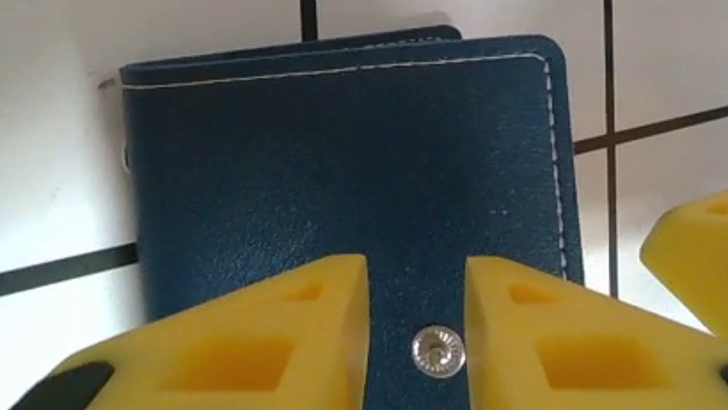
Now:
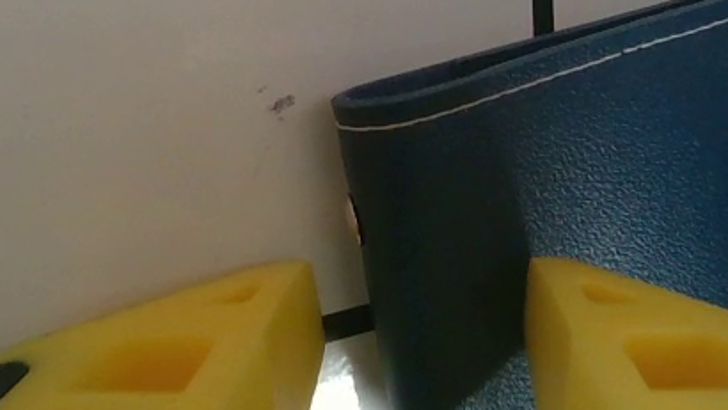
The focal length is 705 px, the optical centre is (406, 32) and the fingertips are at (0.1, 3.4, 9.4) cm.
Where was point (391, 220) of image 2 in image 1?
[158, 165]
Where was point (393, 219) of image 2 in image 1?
[164, 165]
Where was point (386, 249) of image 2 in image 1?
[156, 188]
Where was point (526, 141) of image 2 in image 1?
[292, 120]
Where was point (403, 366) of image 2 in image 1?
[157, 295]
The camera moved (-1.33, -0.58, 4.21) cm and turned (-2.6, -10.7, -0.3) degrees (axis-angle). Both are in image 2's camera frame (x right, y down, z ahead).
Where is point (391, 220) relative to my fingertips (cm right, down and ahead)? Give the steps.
Same point in image 1: (158, 165)
Lens distortion: small
With the camera's turn undone = (158, 165) rotated by (2.6, 10.7, 0.3) degrees = (299, 126)
Shift in y = 126 - 220 = -94 px
Pixels from centre = 126 - 32 = 94 px
Depth = (focal length * move down - pixels from centre * move ahead) / shift = (705 * (-0.58) - 94 * 4.21) / (-94) = (-408.9 - 395.74) / (-94) = -804.64 / (-94) = 8.6 cm
Right of the camera = (x - centre x) * depth / focal length = (391 - 406) * 8.6 / 705 = -0.2 cm
Down from the camera = (y - centre y) * depth / focal length = (220 - 32) * 8.6 / 705 = 2.3 cm
Offset = (right, down, depth) - fingertips = (-0.2, 2.3, 8.6) - (0.1, 3.4, 9.4) = (-0.3, -1.1, -0.8) cm
Between the fingers? maybe
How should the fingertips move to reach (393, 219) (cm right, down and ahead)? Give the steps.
Same point in image 1: (164, 165)
Lens distortion: small
With the camera's turn undone = (164, 165) rotated by (2.6, 10.7, 0.3) degrees = (304, 126)
Shift in y = 126 - 219 = -93 px
Pixels from centre = 126 - 32 = 94 px
Depth = (focal length * move down - pixels from centre * move ahead) / shift = (705 * (-0.58) - 94 * 4.21) / (-93) = (-408.9 - 395.74) / (-93) = -804.64 / (-93) = 8.7 cm
Right of the camera = (x - centre x) * depth / focal length = (393 - 406) * 8.7 / 705 = -0.2 cm
Down from the camera = (y - centre y) * depth / focal length = (219 - 32) * 8.7 / 705 = 2.3 cm
Offset = (right, down, depth) - fingertips = (-0.2, 2.3, 8.7) - (0.1, 3.4, 9.4) = (-0.3, -1.1, -0.7) cm
Between the fingers? maybe
